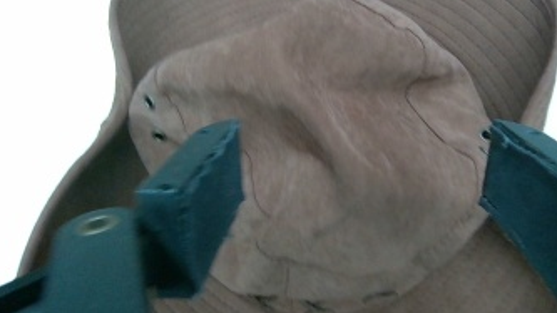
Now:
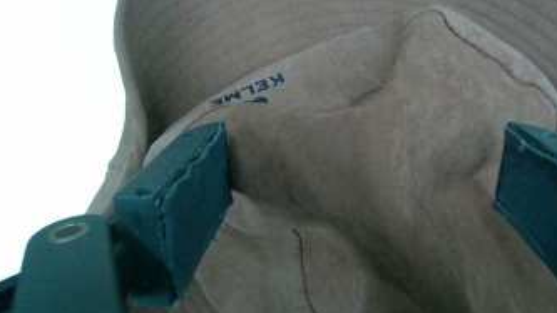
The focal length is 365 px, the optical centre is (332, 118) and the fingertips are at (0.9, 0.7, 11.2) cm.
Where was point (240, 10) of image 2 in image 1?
[208, 11]
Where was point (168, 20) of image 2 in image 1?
[150, 18]
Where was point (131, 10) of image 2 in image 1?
[121, 5]
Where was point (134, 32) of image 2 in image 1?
[124, 22]
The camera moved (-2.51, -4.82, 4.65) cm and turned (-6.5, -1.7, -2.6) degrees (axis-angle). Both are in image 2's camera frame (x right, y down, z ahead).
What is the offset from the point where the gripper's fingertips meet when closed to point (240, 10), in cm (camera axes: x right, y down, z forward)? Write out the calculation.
Same point in image 1: (208, 11)
Lens distortion: small
With the camera's turn undone = (208, 11) rotated by (6.5, 1.7, 2.6) degrees = (221, -40)
Shift in y = -40 - 10 = -50 px
Pixels from centre = -40 - 118 = -158 px
Depth = (focal length · move down - pixels from centre · move ahead) / shift = (365 · (-4.82) - (-158) · 4.65) / (-50) = (-1759.3 - (-734.7)) / (-50) = -1024.6 / (-50) = 20.5 cm
Right of the camera = (x - centre x) · depth / focal length = (240 - 332) · 20.5 / 365 = -5.2 cm
Down from the camera = (y - centre y) · depth / focal length = (10 - 118) · 20.5 / 365 = -6.1 cm
Offset = (right, down, depth) - fingertips = (-5.2, -6.1, 20.5) - (0.9, 0.7, 11.2) = (-6.1, -6.8, 9.3) cm
Between the fingers? no
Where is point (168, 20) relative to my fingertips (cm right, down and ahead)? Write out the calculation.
Same point in image 1: (150, 18)
Lens distortion: small
With the camera's turn undone = (150, 18) rotated by (6.5, 1.7, 2.6) degrees = (162, -35)
Shift in y = -35 - 20 = -55 px
Pixels from centre = -35 - 118 = -153 px
Depth = (focal length · move down - pixels from centre · move ahead) / shift = (365 · (-4.82) - (-153) · 4.65) / (-55) = (-1759.3 - (-711.45)) / (-55) = -1047.85 / (-55) = 19.1 cm
Right of the camera = (x - centre x) · depth / focal length = (168 - 332) · 19.1 / 365 = -8.6 cm
Down from the camera = (y - centre y) · depth / focal length = (20 - 118) · 19.1 / 365 = -5.1 cm
Offset = (right, down, depth) - fingertips = (-8.6, -5.1, 19.1) - (0.9, 0.7, 11.2) = (-9.5, -5.8, 7.9) cm
Between the fingers? no
